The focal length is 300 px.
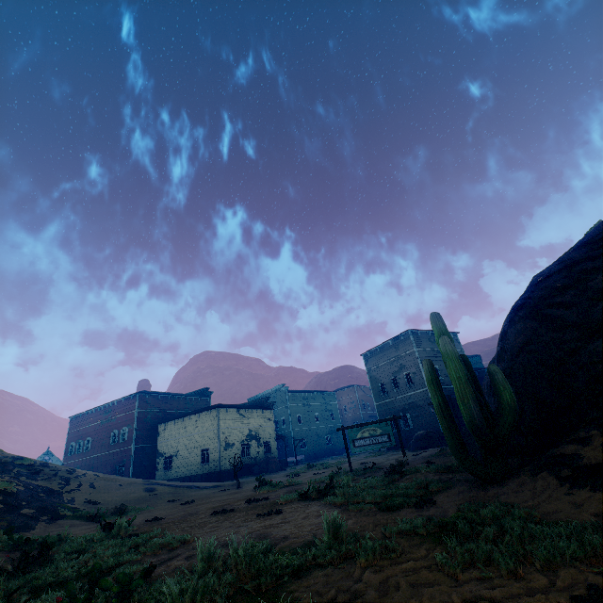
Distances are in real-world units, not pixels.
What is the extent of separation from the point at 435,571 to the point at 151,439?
137 ft

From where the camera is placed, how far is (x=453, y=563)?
3.18m

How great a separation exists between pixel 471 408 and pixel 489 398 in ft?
22.3

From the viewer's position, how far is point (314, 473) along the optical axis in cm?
1873

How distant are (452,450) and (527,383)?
318 centimetres

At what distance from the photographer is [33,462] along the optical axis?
20.0 meters

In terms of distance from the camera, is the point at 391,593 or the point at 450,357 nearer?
the point at 391,593

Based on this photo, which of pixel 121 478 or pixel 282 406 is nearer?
pixel 121 478

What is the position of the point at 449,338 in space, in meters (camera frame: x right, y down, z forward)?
(3.86, 0.97, 7.84)

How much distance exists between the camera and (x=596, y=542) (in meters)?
2.91

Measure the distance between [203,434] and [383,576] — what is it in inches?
1322

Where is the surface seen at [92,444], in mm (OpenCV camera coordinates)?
(-27233, 18627, 39344)

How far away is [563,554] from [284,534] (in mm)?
4468

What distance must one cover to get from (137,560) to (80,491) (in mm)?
16735

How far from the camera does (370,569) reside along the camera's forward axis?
3529mm

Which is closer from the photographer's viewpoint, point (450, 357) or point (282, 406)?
point (450, 357)

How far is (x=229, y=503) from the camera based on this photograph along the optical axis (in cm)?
1169

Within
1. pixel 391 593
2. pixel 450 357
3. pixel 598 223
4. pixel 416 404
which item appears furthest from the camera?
pixel 416 404

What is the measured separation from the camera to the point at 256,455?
116 ft

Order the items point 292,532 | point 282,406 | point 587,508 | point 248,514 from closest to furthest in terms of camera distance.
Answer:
1. point 587,508
2. point 292,532
3. point 248,514
4. point 282,406

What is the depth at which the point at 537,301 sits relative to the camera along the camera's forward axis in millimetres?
9375

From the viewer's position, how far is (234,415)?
3450 cm

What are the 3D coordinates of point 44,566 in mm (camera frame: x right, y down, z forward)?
(-4996, 5161, 5867)
